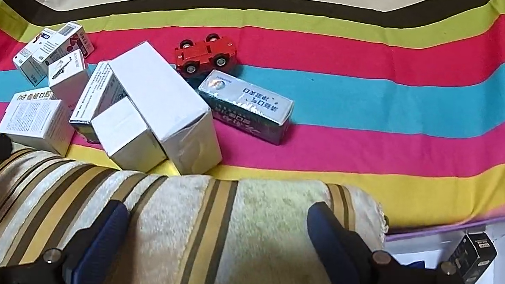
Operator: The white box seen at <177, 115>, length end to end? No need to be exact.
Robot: 0.10 meters
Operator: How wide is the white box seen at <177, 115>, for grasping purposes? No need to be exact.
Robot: 0.03 meters
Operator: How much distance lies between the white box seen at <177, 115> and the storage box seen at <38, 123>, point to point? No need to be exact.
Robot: 0.14 meters
